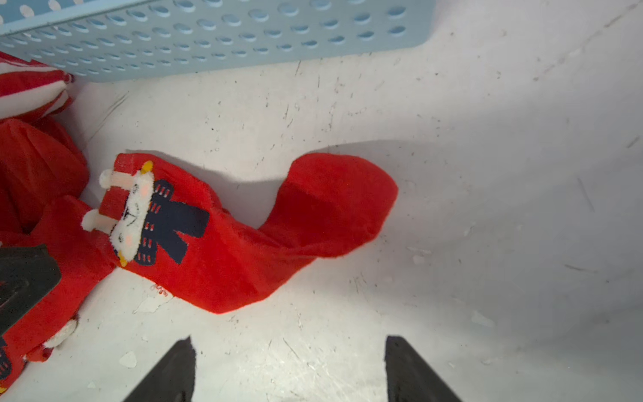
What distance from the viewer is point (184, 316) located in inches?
7.64

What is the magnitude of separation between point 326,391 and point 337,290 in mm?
52

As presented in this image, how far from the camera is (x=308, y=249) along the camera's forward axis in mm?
153

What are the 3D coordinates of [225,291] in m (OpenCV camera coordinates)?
(-0.061, 0.053, 0.177)

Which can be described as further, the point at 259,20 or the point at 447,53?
the point at 447,53

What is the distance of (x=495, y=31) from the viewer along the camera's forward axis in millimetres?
156

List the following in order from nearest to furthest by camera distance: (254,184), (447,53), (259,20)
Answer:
1. (259,20)
2. (447,53)
3. (254,184)

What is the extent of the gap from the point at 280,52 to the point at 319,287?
13.1 cm

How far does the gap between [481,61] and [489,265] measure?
0.095m

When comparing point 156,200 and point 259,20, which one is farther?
point 156,200

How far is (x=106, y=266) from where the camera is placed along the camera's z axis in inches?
8.33

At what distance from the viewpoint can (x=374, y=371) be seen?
16.0cm

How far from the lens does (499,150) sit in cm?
15.2

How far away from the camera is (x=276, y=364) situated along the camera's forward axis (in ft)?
0.571

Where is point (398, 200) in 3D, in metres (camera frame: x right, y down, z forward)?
(0.040, -0.001, 0.162)

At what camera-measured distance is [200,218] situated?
18.6 centimetres

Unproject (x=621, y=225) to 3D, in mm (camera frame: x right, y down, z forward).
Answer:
(126, 9, 140)

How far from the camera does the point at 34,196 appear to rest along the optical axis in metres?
0.216

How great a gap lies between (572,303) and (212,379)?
19.7 cm

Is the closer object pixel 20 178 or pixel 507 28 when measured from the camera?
pixel 507 28

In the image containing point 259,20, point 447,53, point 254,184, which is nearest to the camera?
point 259,20

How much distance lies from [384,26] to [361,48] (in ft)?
0.072

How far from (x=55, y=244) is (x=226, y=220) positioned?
6.40 inches
